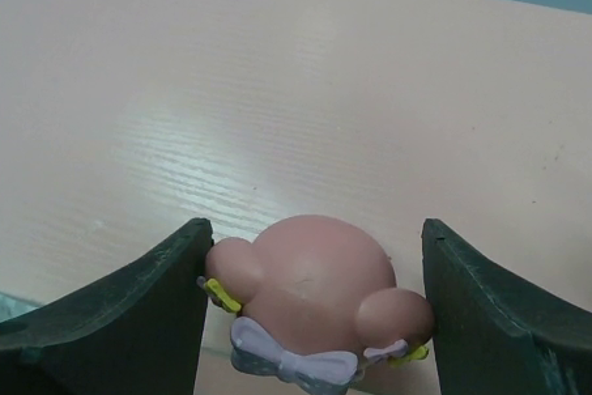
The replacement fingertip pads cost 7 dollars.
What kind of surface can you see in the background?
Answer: A pale, pinkish, slightly shiny flat surface
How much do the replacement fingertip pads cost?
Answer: They cost 7 dollars.
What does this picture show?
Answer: It shows a rounded pink toy-like object with lilac and yellow bow-like details between my two dark gripper fingers.
Not the length, the width: how wide is the pink toy seen at x=310, y=285?
Answer: 0.043 m
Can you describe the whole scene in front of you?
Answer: A smooth pink object with two round bumps sits between my dark gripper fingers, and it has lilac and yellow bow-like decorations. Behind it is a pale, pinkish surface with a soft patch of reflected light and a few small dark specks. Bits of teal show at the edges of the view.
